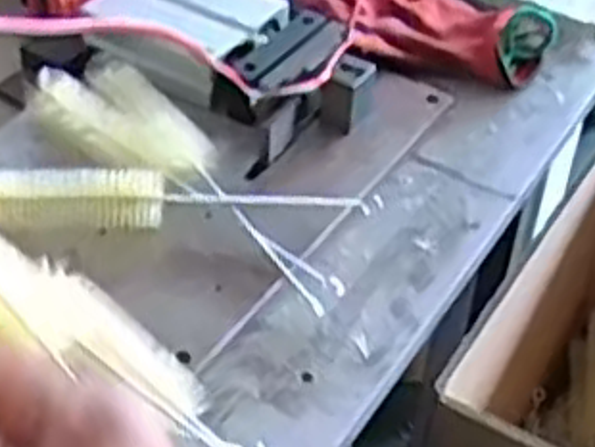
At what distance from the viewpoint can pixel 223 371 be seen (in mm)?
617

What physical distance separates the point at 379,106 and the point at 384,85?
23 millimetres

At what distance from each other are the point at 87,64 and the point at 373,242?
226mm

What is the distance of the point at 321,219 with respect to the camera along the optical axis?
2.316ft

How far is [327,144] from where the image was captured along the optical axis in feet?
2.500

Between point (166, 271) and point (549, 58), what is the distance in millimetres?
364

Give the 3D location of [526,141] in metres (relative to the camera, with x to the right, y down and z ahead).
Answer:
(0.160, -0.058, 0.798)

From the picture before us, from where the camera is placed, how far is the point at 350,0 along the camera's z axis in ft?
2.798

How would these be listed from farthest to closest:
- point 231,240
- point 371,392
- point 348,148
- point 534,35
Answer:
point 534,35 > point 348,148 > point 231,240 > point 371,392

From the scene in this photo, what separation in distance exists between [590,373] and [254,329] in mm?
495

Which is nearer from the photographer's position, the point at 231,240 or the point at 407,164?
the point at 231,240

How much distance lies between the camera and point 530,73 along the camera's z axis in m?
0.850

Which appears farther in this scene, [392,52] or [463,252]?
[392,52]

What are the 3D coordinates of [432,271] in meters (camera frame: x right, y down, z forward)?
(0.082, 0.029, 0.692)

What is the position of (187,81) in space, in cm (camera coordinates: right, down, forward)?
(-7.3, -9.5, 77.2)

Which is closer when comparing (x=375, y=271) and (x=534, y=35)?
(x=375, y=271)

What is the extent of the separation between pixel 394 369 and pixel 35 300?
0.634ft

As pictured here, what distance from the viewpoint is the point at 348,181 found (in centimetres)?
74.9

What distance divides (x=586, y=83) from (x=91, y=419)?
0.633 metres

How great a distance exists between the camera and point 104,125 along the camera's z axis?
2.353 feet

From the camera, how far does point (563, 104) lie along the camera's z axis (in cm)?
83.3

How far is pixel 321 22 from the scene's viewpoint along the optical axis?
80.2cm

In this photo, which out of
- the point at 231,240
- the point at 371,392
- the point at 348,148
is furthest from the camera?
the point at 348,148
